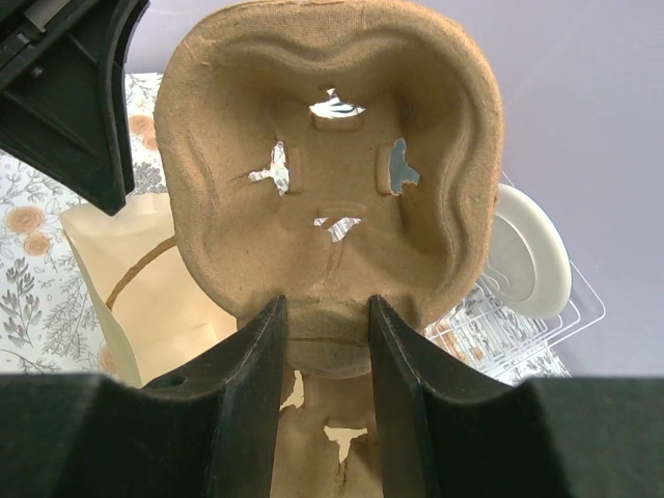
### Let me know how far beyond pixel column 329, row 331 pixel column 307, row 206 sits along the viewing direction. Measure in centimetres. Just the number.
2.4

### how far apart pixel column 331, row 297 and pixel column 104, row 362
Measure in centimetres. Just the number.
40.8

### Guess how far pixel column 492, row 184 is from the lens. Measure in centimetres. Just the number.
12.0

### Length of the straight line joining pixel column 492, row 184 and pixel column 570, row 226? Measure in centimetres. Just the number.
58.0

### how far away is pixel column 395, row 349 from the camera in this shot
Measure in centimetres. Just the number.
9.4

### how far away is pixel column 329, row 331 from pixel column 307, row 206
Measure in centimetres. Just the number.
5.4

